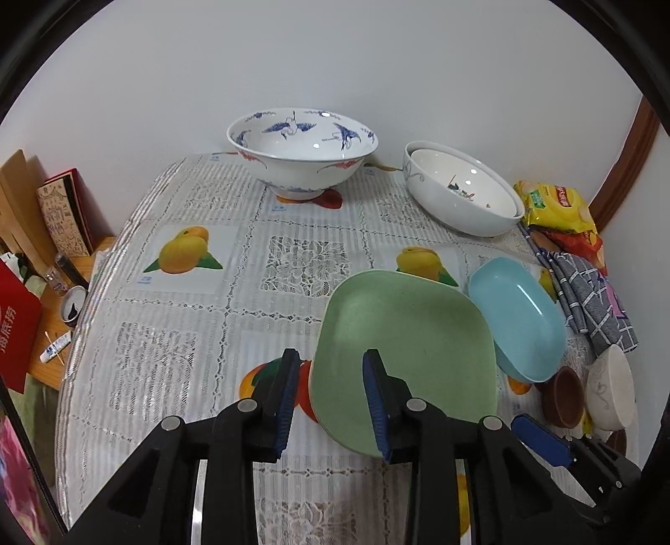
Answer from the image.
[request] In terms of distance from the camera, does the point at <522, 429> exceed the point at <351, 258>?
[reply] No.
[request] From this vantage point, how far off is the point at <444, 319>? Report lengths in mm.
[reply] 201
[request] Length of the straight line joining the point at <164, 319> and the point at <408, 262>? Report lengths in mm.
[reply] 236
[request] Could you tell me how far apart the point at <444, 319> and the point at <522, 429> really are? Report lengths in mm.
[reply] 114
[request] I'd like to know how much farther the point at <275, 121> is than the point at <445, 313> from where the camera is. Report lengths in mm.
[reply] 99
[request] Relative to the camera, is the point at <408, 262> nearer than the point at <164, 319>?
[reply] No.
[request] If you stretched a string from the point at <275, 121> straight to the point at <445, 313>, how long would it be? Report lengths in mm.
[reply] 326
